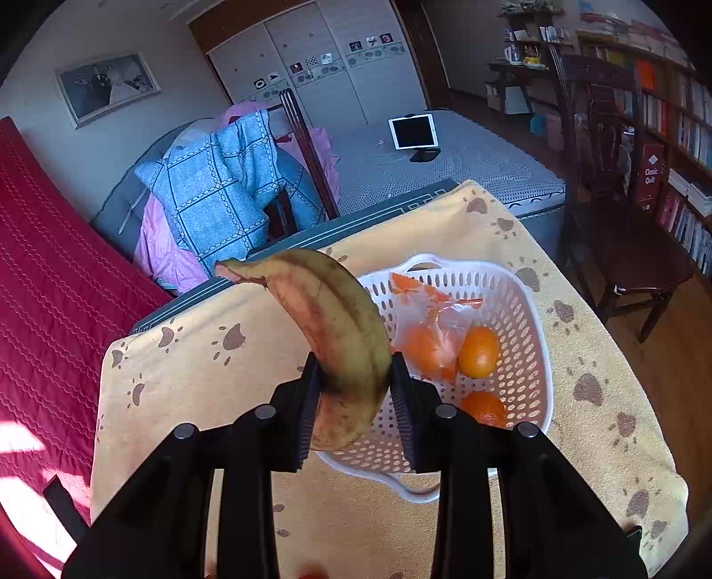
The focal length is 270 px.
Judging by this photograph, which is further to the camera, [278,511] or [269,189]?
[269,189]

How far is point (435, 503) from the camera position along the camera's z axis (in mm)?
164

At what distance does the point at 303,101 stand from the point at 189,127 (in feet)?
5.85

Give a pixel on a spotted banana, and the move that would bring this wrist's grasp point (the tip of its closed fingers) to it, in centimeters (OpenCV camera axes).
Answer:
(343, 343), offset (-0.5, -1.6, -2.2)

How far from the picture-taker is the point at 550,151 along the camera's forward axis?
5.433ft

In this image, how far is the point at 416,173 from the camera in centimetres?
117.8

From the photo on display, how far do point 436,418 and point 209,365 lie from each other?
1.145 ft

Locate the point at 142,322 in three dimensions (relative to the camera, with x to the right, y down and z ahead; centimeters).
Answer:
(-49.2, 6.9, 49.9)

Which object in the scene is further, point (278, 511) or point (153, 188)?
point (153, 188)

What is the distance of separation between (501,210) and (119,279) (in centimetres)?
124.1

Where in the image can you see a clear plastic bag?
(438, 321)

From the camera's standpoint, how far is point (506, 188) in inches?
35.67

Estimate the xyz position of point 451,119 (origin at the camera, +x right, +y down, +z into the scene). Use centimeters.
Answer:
(71.8, -126.7, 162.1)

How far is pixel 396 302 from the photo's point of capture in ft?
0.77

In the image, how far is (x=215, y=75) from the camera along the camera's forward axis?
2.36m

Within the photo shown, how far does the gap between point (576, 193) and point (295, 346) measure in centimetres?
97.9

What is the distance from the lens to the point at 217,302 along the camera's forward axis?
1.325 feet

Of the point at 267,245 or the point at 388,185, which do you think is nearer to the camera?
the point at 267,245

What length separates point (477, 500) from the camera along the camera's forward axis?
0.04 m
